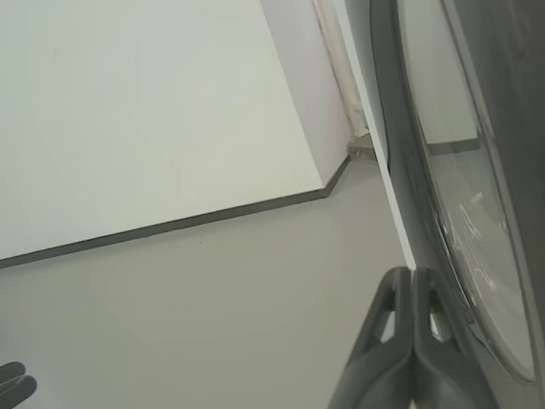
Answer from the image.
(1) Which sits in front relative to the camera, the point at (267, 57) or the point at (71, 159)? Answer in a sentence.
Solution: Of the point at (71, 159) and the point at (267, 57), the one nearer the lens is the point at (267, 57).
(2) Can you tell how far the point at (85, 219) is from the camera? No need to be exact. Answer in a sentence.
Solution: The point at (85, 219) sits 8 feet from the camera.
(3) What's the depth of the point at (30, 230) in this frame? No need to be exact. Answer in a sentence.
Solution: In camera coordinates, the point at (30, 230) has a depth of 8 feet.
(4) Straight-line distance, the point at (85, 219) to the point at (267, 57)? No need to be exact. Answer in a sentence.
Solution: The 3D distance between the point at (85, 219) and the point at (267, 57) comes to 4 feet.
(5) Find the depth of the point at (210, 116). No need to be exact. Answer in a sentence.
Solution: As far as I can tell, the point at (210, 116) is 6 feet from the camera.
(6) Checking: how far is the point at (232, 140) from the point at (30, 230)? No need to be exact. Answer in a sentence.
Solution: The Euclidean distance from the point at (232, 140) to the point at (30, 230) measures 4 feet.
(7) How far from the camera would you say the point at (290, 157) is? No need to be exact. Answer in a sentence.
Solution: From the viewpoint of this photo, the point at (290, 157) is 6 feet away.
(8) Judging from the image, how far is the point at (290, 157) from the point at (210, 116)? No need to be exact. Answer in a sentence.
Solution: The vector from the point at (290, 157) to the point at (210, 116) has a length of 1 foot.
